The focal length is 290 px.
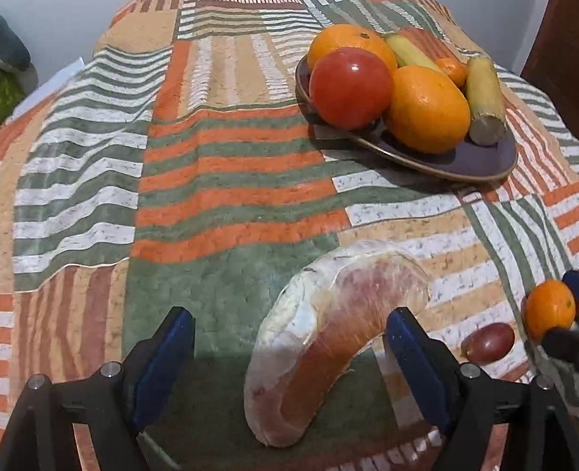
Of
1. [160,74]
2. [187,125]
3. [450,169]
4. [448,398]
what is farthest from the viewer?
[160,74]

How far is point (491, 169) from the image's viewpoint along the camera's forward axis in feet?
0.53

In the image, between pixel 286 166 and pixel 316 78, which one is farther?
pixel 286 166

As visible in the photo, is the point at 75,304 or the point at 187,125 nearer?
the point at 75,304

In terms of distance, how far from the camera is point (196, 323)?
0.12 m

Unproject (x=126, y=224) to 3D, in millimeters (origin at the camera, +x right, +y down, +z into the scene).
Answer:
(-91, -6, 144)

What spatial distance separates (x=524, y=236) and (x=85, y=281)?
25.5 centimetres

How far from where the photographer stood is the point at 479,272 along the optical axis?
0.13 meters

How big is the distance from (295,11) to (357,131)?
34.3cm

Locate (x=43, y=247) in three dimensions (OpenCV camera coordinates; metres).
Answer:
(-0.164, 0.008, 0.141)

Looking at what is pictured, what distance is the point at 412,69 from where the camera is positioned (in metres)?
0.15

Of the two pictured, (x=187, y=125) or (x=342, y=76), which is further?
(x=187, y=125)

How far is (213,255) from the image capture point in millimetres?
138

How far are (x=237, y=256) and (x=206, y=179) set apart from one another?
0.172 feet

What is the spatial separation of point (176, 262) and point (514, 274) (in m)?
0.19

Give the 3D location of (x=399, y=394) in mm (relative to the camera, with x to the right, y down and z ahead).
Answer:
(46, 67, 102)

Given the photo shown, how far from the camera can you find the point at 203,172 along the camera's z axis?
16.1 centimetres

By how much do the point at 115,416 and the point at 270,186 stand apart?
0.14m

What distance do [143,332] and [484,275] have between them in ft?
0.57

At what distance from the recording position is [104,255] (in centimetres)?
12.8

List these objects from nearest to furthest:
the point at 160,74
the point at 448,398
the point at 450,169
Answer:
the point at 448,398, the point at 450,169, the point at 160,74

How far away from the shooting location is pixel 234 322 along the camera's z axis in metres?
0.12

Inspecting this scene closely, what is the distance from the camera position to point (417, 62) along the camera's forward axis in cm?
19.9
